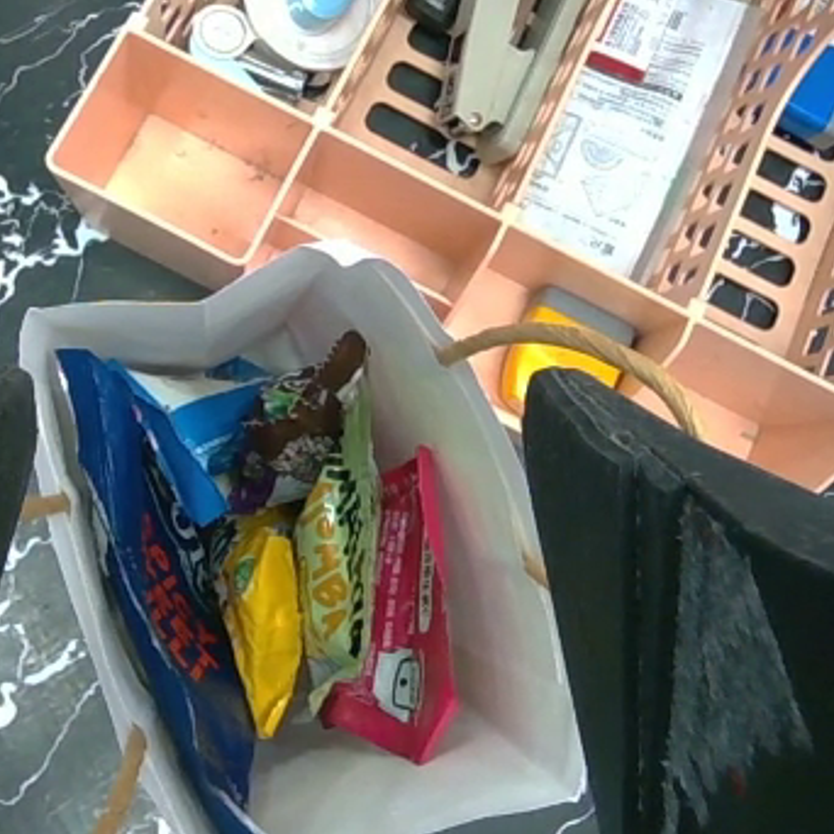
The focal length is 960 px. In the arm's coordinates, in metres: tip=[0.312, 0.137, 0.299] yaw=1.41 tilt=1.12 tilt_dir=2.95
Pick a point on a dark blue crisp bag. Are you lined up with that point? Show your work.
Dark blue crisp bag: at (162, 615)
Where the gripper would land if lowered vertically: (257, 449)
Offset right in the image ≈ -0.026 m
Offset up in the image ≈ -0.046 m
Image right, in the arm's axes = (cos(yaw), sin(yaw)) = (cos(1.41), sin(1.41)) = (0.160, 0.987)
Image up, in the arm's axes = (-sin(yaw), cos(yaw)) = (-0.987, 0.160)
Move = offset right · image right + offset up · image up = -0.026 · (0.160, 0.987) + (-0.046) · (-0.987, 0.160) = (0.041, -0.033) m
Target = tip + move = (0.312, 0.137) + (0.041, -0.033) = (0.353, 0.104) m
Length of the move = √(0.041² + (-0.033)²) = 0.053 m
Lined up (within 0.02 m)? 0.053 ≥ 0.02, so no
